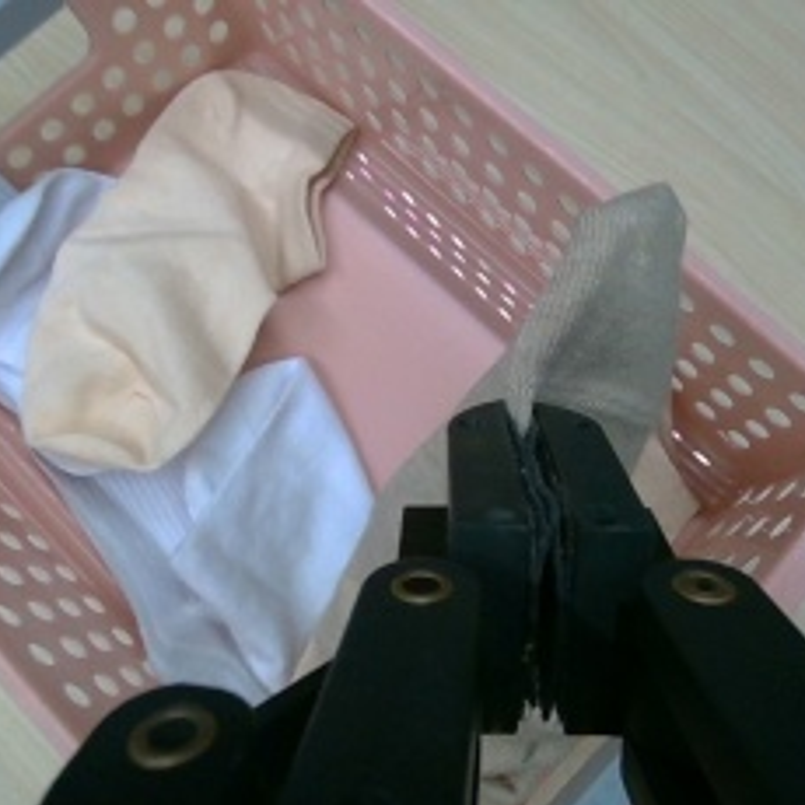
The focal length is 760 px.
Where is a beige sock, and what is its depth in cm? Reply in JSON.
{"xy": [197, 239], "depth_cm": 27.4}
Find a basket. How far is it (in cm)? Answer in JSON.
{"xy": [460, 197], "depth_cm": 28.6}
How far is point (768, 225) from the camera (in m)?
0.305
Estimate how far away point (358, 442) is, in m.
0.285
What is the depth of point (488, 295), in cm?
29.6
